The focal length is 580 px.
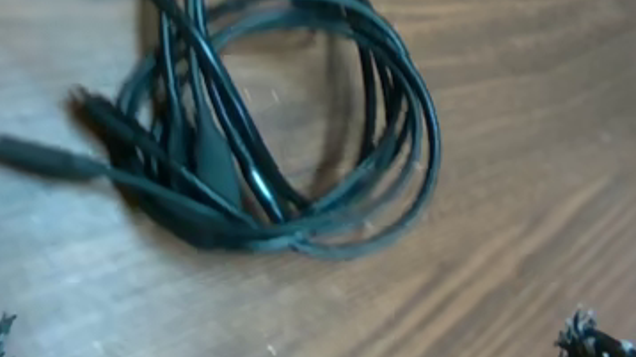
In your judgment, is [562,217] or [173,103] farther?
[562,217]

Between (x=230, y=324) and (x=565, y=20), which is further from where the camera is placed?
(x=565, y=20)

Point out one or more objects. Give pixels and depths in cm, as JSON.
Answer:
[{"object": "knot", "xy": [270, 95], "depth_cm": 24.5}]

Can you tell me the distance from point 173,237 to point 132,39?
0.254 ft

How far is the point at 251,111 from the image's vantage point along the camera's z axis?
0.780ft

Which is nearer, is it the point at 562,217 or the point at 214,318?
the point at 214,318

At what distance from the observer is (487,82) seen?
1.044 feet

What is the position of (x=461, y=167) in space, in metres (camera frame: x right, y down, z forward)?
(0.071, -0.006, 0.293)

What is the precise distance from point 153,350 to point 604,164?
0.287 meters

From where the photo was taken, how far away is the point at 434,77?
0.298 metres

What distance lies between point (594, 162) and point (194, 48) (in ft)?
0.860

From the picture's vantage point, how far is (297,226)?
0.195 meters

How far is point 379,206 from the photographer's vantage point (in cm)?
24.3

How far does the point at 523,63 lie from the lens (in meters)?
0.338

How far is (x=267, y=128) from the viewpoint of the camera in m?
0.240

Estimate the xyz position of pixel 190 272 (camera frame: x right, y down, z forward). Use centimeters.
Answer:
(-4.7, 3.4, 21.1)

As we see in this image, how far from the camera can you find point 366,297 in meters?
0.248

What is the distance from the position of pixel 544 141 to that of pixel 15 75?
272mm
